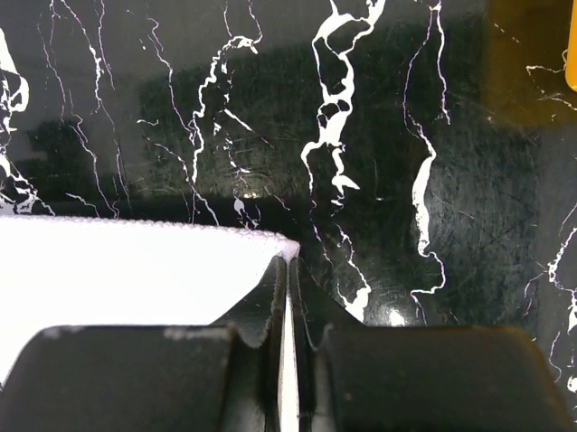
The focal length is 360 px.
The distance from the camera to the surface at x=352, y=200 is 0.176 m.
The camera is separated from the surface at x=264, y=66 by 0.171 m.
The distance separating the surface at x=264, y=66 and the surface at x=541, y=92 is roughly 0.122 m.
Seen from the camera, of the surface at x=204, y=401 and the surface at x=465, y=266 the further one is the surface at x=465, y=266.
